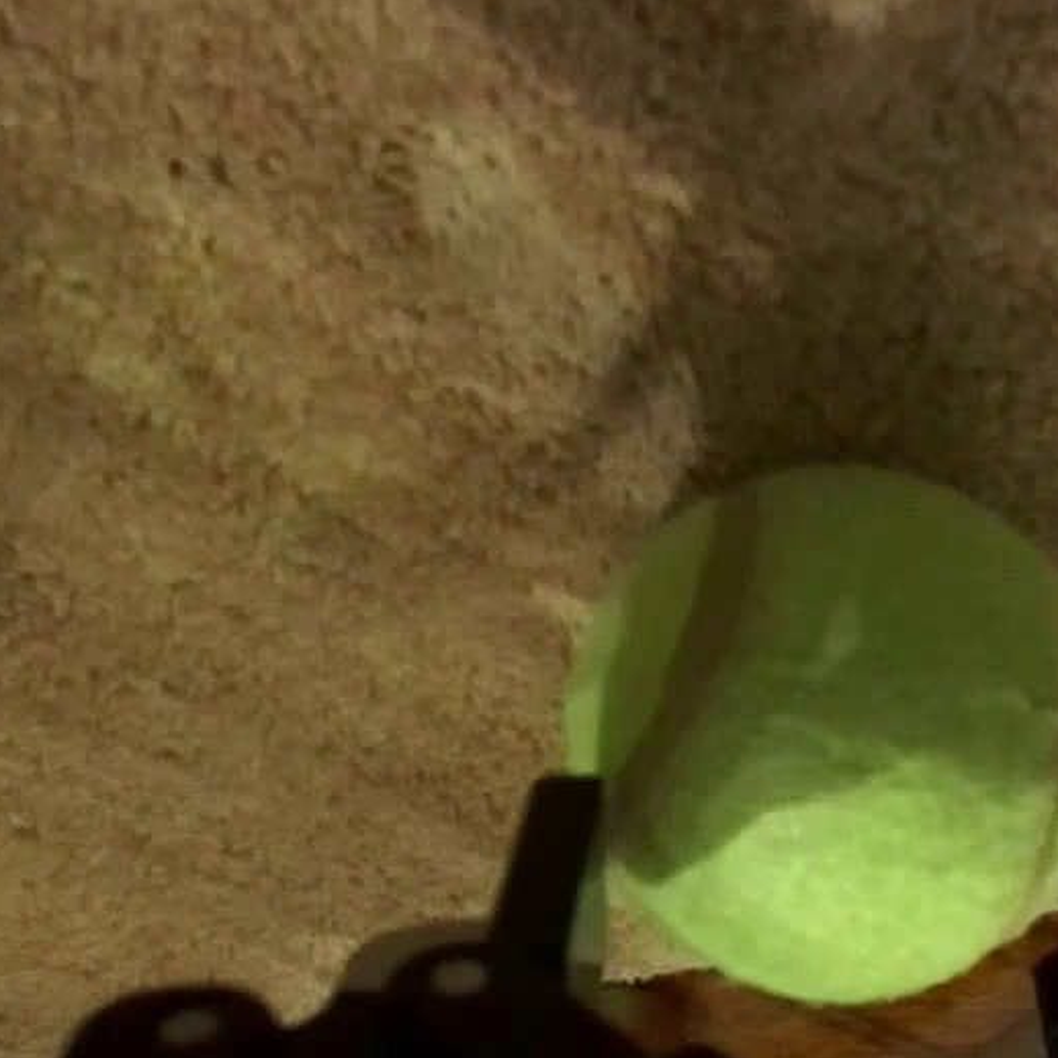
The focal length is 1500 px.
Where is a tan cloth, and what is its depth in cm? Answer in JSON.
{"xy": [95, 324], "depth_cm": 18.1}
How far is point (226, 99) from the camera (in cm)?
16.0
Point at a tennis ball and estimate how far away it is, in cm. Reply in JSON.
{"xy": [831, 702], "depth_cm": 15.0}
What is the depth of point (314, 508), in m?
0.198
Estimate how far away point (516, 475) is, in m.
0.192
